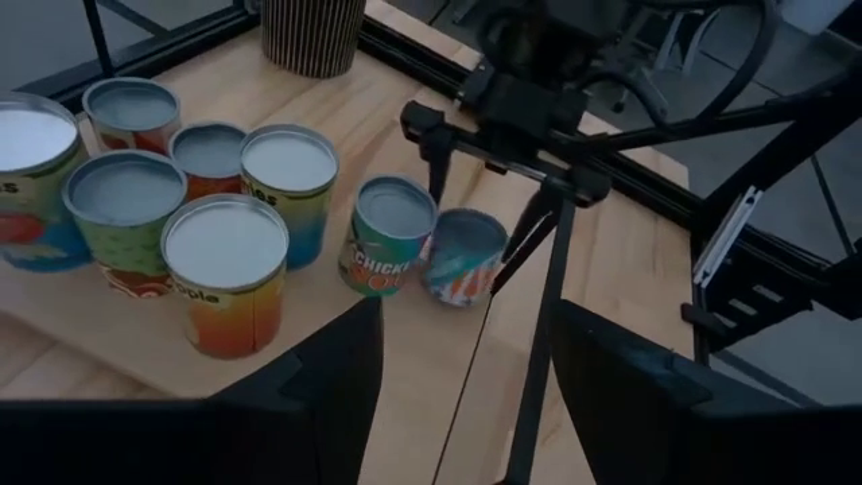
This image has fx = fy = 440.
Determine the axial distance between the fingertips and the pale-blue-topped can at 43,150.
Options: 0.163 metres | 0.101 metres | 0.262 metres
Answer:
0.163 metres
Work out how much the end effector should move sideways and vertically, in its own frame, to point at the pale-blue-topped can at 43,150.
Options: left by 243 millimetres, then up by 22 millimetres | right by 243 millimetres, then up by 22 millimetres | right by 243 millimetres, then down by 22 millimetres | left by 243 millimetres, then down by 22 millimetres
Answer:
left by 243 millimetres, then up by 22 millimetres
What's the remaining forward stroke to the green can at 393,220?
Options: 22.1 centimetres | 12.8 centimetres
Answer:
22.1 centimetres
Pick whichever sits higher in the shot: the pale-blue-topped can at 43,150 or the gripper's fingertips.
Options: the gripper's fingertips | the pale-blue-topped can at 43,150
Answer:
the pale-blue-topped can at 43,150
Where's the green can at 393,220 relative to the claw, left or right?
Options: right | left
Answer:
left
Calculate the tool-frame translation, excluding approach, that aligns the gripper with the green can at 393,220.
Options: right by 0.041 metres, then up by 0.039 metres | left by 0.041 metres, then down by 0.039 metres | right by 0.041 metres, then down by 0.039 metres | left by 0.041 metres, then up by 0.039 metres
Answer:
left by 0.041 metres, then down by 0.039 metres
